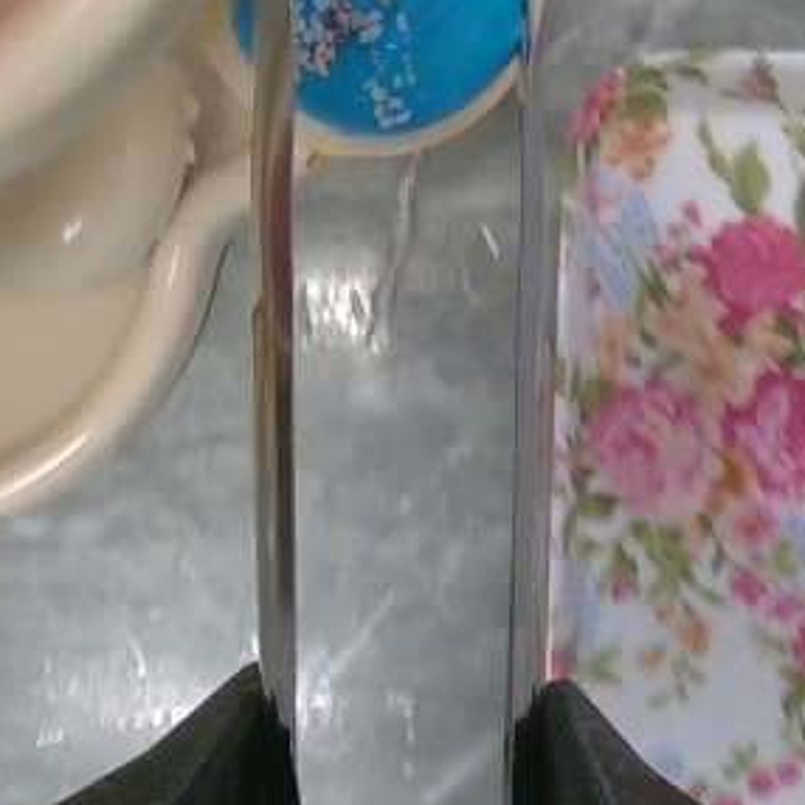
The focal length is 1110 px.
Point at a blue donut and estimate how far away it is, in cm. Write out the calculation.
Position in the image: (387, 15)
Endpoints: (296, 21), (527, 21)
Size in the image = 527 - 296 = 231 px
Physical size ≈ 3.8 cm
Depth = focal length × physical size / size in the image = 1110 × 3.8 / 231 = 18.3 cm
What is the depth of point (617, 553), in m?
0.28
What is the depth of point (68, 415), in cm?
25.7
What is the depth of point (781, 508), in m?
0.28
